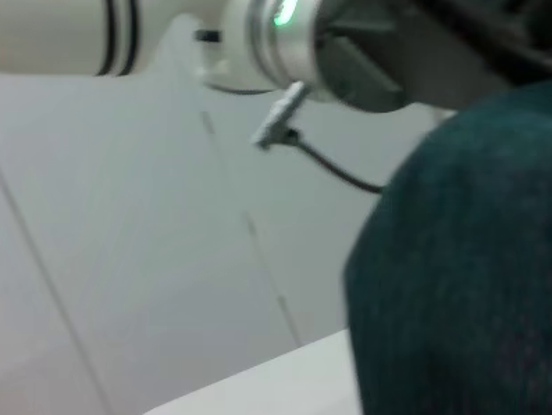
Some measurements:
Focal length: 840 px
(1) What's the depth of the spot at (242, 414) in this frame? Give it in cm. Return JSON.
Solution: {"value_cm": 62.4}
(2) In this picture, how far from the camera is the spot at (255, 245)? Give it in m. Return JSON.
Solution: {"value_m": 1.486}
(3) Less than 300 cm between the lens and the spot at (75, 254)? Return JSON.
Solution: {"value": true}
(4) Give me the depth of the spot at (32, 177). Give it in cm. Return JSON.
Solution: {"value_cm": 142.5}
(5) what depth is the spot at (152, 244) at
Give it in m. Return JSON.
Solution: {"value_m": 1.467}
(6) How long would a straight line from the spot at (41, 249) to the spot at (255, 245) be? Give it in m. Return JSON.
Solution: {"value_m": 0.370}
